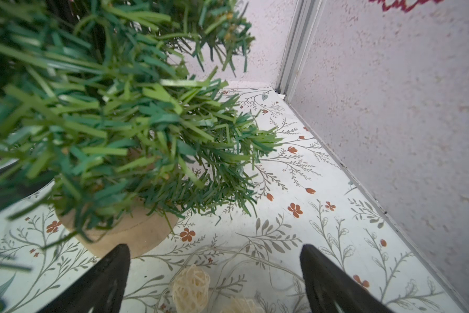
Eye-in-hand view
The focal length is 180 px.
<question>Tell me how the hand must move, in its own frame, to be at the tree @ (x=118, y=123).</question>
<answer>Left by 4.3cm, then up by 6.5cm, then forward by 1.1cm.</answer>
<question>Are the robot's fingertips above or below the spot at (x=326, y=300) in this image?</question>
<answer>Above.</answer>
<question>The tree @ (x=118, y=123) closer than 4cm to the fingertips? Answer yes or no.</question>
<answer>No.</answer>
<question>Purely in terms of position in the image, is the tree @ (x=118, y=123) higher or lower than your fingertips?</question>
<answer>Higher.</answer>
